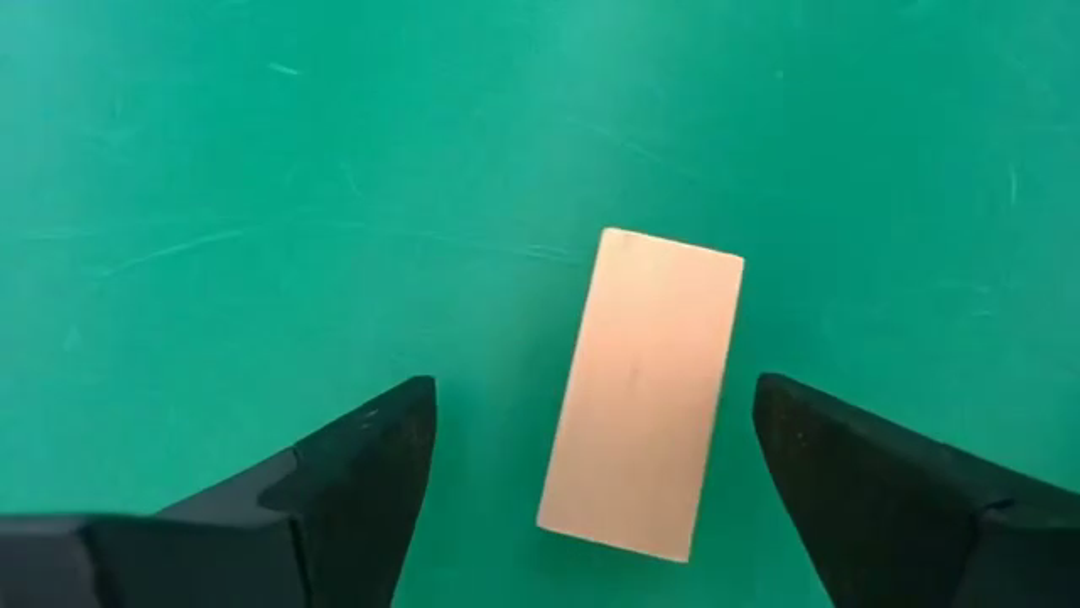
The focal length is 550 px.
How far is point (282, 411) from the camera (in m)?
0.12
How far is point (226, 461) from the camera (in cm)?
12.1
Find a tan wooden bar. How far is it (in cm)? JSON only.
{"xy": [643, 394], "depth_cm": 10.2}
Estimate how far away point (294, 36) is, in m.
0.14
